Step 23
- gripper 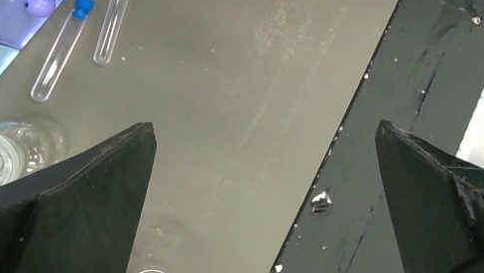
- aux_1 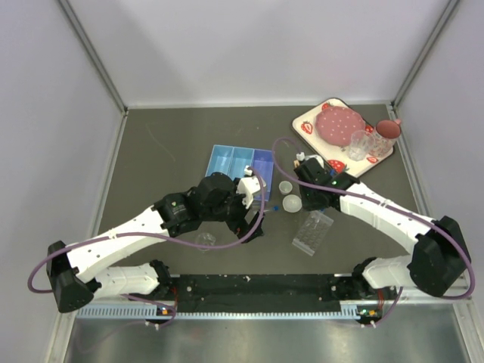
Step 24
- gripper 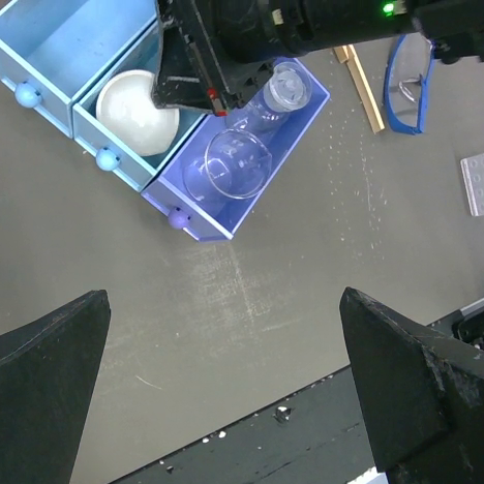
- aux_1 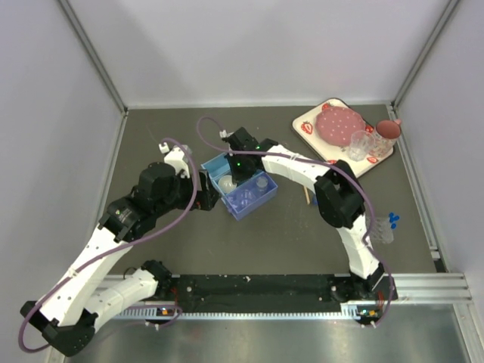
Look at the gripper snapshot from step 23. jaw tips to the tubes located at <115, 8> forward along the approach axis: 6.6 inches.
